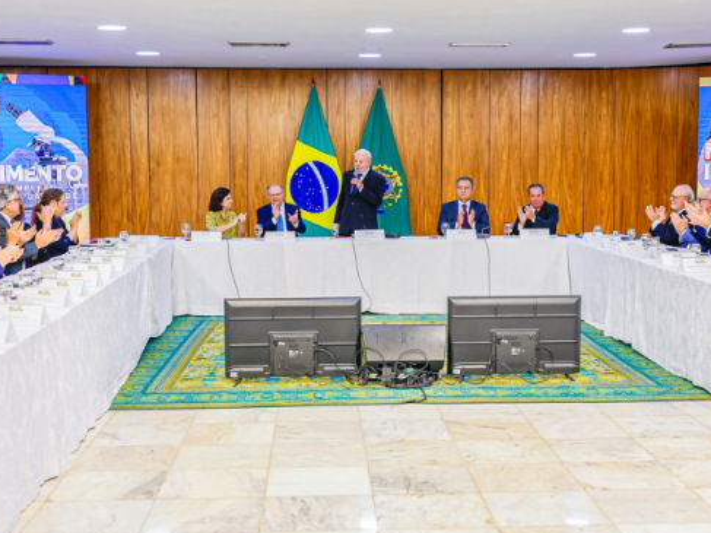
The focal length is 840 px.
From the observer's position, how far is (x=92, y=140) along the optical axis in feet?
34.2

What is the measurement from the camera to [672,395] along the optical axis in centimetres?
511

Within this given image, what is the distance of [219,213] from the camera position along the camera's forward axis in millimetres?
8530

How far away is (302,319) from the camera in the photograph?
5489 millimetres

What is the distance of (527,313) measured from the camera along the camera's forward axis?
218 inches

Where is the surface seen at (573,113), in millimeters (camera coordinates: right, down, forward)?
(2756, -1941, 10524)

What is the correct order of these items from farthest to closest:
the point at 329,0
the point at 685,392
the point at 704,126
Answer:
1. the point at 704,126
2. the point at 329,0
3. the point at 685,392

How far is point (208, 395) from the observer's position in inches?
207

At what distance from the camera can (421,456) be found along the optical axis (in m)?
4.08

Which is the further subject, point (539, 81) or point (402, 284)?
point (539, 81)

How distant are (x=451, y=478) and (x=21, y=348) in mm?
1921

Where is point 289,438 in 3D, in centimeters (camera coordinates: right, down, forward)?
(-34, 90, 438)

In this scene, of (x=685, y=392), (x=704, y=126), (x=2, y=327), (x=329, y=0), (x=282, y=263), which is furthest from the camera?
(x=704, y=126)

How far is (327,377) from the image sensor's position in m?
5.61

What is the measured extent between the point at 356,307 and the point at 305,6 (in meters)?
2.47

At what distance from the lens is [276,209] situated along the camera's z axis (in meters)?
8.49

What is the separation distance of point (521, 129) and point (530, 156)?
368 millimetres

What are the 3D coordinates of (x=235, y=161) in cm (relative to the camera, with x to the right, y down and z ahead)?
(-149, -131, 1054)

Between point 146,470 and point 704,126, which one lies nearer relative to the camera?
point 146,470

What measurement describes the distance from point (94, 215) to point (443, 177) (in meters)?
4.38

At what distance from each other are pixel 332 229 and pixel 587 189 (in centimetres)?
330

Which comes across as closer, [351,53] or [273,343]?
[273,343]

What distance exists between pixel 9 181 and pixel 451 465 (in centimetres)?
755
